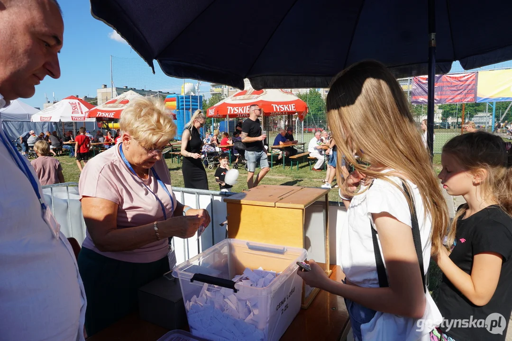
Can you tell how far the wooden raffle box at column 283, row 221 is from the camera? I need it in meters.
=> The wooden raffle box at column 283, row 221 is at a depth of 1.33 meters.
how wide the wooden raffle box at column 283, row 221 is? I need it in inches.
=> The real-world width of the wooden raffle box at column 283, row 221 is close to 16 inches.
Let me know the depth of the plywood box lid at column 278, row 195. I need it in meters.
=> The camera is separated from the plywood box lid at column 278, row 195 by 1.45 meters.
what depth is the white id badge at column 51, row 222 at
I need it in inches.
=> The distance from the camera to the white id badge at column 51, row 222 is 34 inches.
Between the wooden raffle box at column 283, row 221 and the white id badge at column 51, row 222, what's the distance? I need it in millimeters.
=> The distance separating the wooden raffle box at column 283, row 221 and the white id badge at column 51, row 222 is roughly 730 millimeters.
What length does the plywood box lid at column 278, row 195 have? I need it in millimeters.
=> Measured end to end, the plywood box lid at column 278, row 195 is approximately 393 millimeters.
